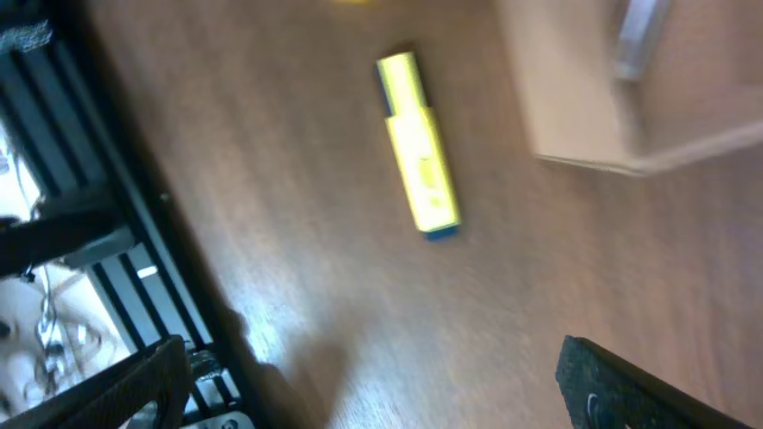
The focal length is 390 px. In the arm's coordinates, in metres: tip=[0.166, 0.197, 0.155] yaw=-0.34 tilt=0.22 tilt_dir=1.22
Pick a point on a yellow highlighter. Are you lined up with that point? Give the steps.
Yellow highlighter: pixel (411, 125)
Spot straight below the gripper: (378, 212)
Error right in the image ≈ 0.020 m
Error up in the image ≈ 0.057 m
Image right, in the arm's axes = (cos(yaw), sin(yaw)) = (cos(-0.34), sin(-0.34)) = (0.943, -0.333)
Image up, in the arm's axes = (-sin(yaw), cos(yaw)) = (0.333, 0.943)
Move = error right × image right + error up × image up = 0.020 × (0.943, -0.333) + 0.057 × (0.333, 0.943) = (0.038, 0.047) m
New position = tip + move = (0.166, 0.197) + (0.038, 0.047) = (0.204, 0.244) m
Length of the move = √(0.038² + 0.047²) = 0.060 m
Lined up (within 0.02 m)? 0.060 ≥ 0.02, so no
